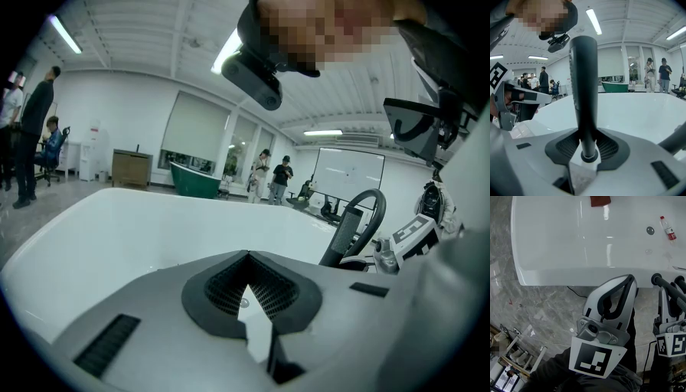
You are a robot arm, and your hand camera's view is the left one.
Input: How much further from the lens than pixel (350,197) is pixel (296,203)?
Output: Around 4.6ft deeper.
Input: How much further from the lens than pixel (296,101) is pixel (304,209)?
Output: Around 3.5ft deeper.
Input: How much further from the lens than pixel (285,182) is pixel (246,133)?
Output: Around 2.2ft deeper.
